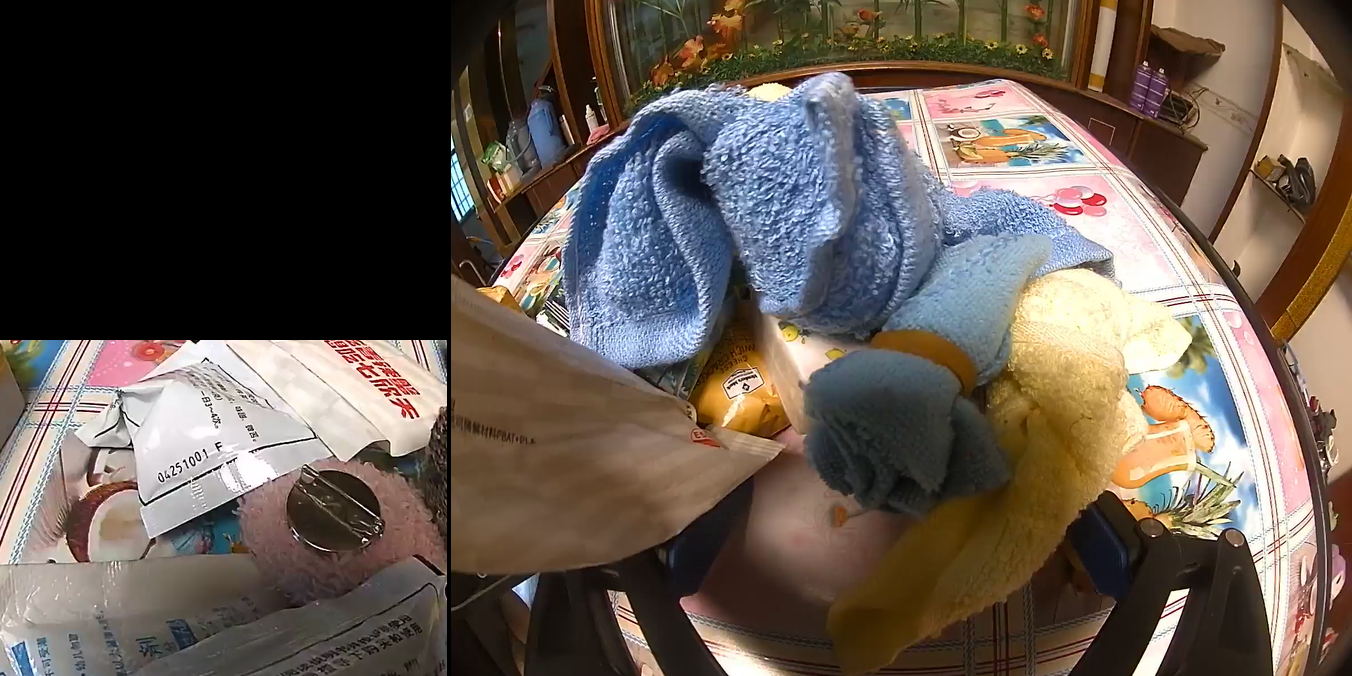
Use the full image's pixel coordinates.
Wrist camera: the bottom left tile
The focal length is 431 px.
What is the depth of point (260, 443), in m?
0.114
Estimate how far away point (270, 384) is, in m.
0.142
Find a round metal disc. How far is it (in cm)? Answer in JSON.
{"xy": [327, 523], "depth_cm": 10.0}
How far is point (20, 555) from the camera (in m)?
0.120
